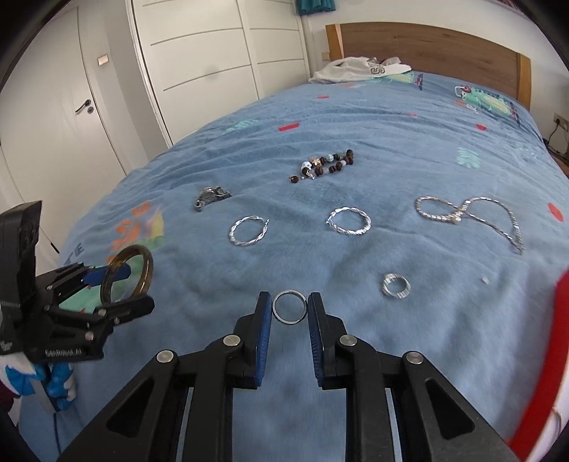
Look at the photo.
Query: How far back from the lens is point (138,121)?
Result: 104 centimeters
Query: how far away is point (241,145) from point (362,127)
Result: 23 centimeters
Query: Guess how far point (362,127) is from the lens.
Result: 36 centimeters
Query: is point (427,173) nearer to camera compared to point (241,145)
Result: yes
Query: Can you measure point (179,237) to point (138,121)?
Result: 143 centimeters
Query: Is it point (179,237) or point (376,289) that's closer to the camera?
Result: point (376,289)
